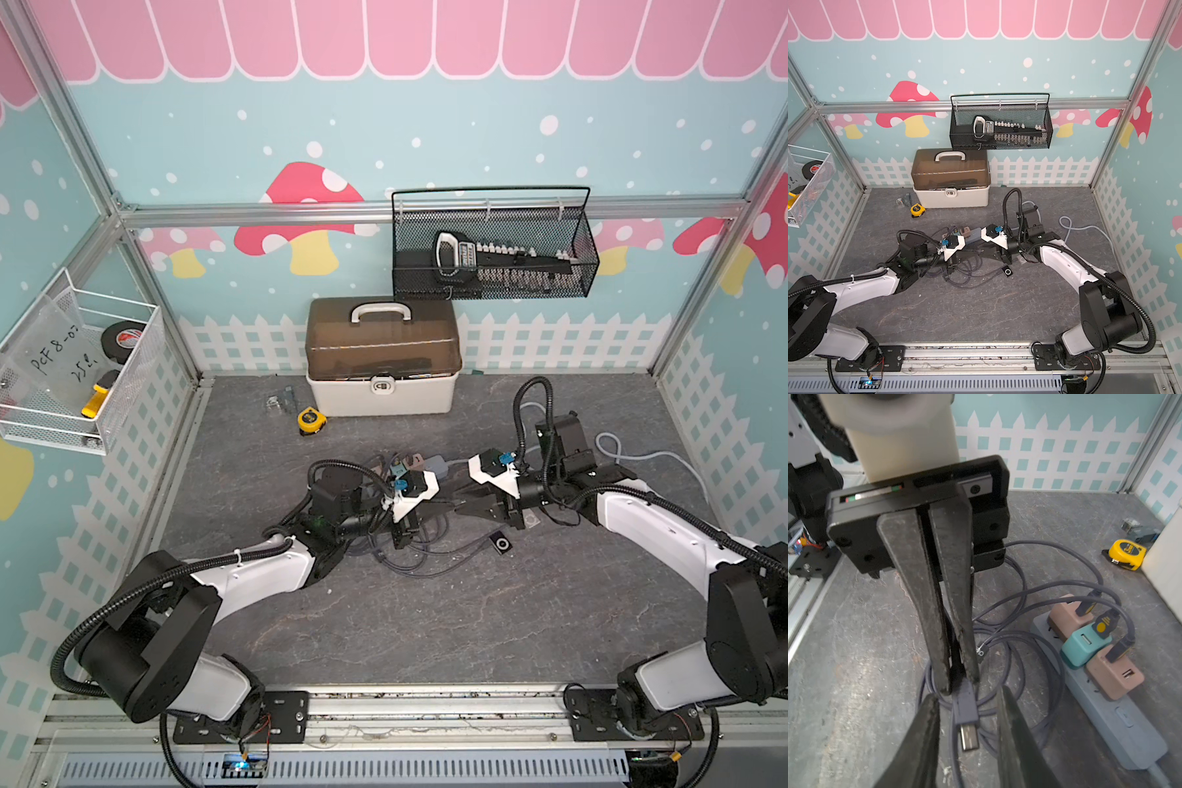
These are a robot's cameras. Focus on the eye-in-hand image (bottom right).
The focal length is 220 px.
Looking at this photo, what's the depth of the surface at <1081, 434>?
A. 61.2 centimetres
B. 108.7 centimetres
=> A. 61.2 centimetres
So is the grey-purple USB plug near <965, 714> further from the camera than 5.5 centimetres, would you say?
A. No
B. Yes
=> B. Yes
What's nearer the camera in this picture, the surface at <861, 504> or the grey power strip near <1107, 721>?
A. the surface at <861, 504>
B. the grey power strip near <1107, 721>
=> A. the surface at <861, 504>
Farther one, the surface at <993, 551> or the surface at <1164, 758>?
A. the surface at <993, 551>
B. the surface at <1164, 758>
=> B. the surface at <1164, 758>
